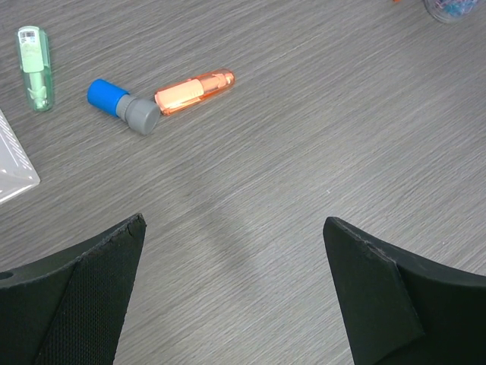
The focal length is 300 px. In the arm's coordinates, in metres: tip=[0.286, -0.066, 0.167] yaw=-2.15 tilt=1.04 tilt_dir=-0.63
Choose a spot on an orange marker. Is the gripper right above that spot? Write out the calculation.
Orange marker: pixel (194, 90)
Where the gripper would land: (224, 227)
Error right in the picture ≈ -0.033 m
Error up in the picture ≈ 0.136 m
Picture right, in the arm's axes = (cos(yaw), sin(yaw)) = (cos(-2.15), sin(-2.15)) = (-0.547, -0.837)
Picture up, in the arm's axes = (-sin(yaw), cos(yaw)) = (0.837, -0.547)
Move = error right × picture right + error up × picture up = -0.033 × (-0.547, -0.837) + 0.136 × (0.837, -0.547) = (0.132, -0.047) m
Goal = tip + move = (0.286, -0.066) + (0.132, -0.047) = (0.418, -0.113) m
Distance to move = √(0.132² + (-0.047)²) = 0.140 m
Lined up (within 0.02 m)? 0.140 ≥ 0.02, so no
